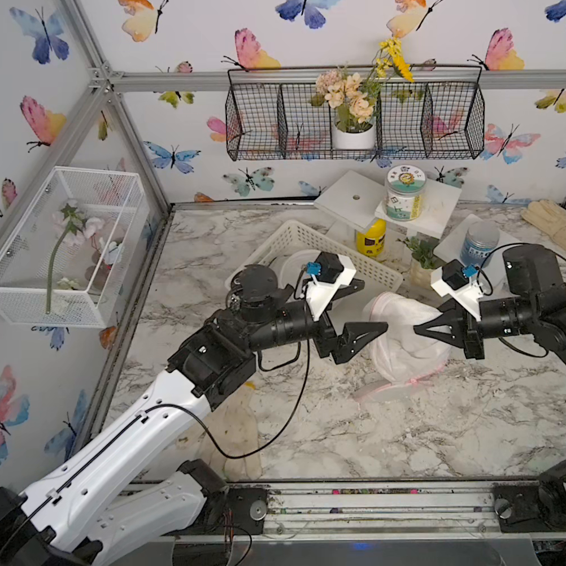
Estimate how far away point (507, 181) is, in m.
1.194
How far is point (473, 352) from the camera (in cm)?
62.3
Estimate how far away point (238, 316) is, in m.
0.498
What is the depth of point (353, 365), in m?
0.932
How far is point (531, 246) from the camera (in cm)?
60.9
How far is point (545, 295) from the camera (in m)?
0.570
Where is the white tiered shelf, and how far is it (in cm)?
(356, 200), 103.3 cm
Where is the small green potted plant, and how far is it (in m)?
(422, 249), 1.009 m
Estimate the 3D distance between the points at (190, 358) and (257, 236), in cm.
68.4
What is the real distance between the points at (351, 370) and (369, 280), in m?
0.227
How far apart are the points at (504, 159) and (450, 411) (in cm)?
68.7
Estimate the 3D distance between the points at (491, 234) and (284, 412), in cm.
55.4
